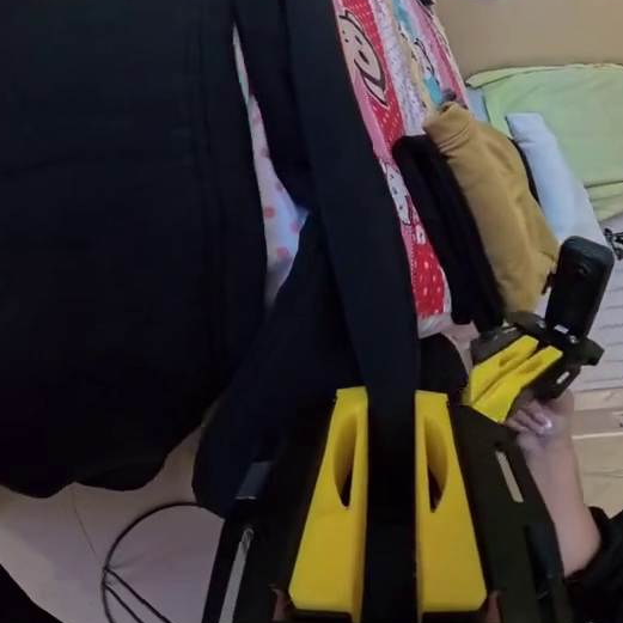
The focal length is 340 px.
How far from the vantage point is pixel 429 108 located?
28.24 inches

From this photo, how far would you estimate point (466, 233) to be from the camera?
48.4 centimetres

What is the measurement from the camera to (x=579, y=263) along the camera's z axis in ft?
0.724

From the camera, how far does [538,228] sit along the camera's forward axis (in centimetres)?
57.4

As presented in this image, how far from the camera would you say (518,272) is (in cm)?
52.3

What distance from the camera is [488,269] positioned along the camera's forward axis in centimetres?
49.9

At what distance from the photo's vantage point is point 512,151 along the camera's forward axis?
565 mm

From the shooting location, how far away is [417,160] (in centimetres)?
48.9

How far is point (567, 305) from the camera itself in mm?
237
